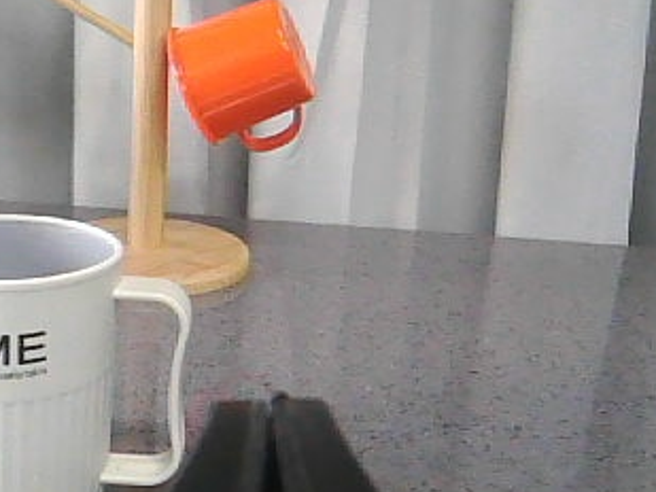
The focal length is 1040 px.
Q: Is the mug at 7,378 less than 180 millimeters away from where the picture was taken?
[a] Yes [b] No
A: [b]
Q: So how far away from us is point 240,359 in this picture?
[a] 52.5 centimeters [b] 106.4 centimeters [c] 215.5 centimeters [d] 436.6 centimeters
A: [a]
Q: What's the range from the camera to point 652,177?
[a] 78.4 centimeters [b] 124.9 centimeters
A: [a]
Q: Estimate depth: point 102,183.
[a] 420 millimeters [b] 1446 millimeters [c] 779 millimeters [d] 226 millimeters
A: [c]
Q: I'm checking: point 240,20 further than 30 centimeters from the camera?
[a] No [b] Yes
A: [b]
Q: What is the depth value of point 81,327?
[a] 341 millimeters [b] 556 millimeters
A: [a]
